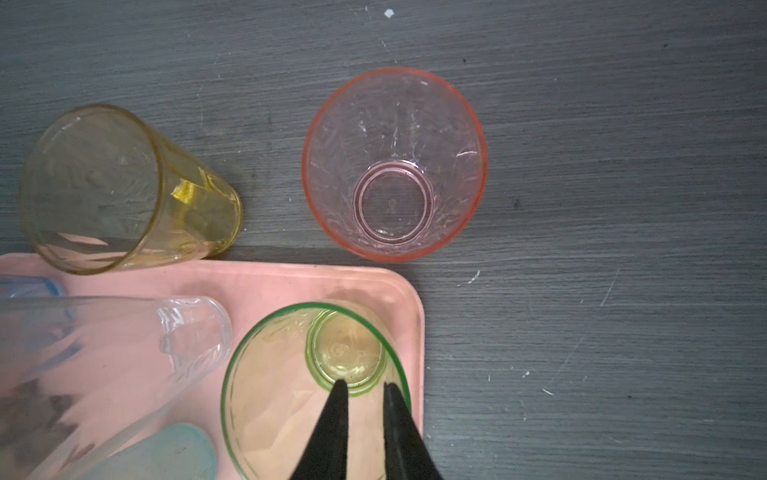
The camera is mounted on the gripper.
the tray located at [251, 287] along-axis distance ahead of gripper: 11.7 cm
the tray lateral side vs the fingertips: left
